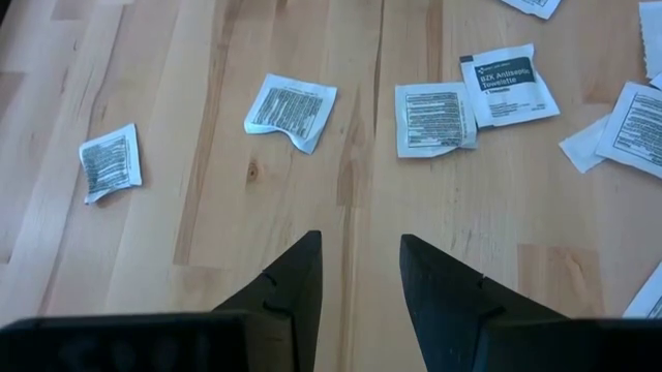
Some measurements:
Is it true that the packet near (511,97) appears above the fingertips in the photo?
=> yes
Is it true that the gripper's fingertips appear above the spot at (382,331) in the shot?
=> yes
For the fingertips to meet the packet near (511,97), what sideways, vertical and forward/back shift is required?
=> right by 105 mm, up by 37 mm and forward by 129 mm
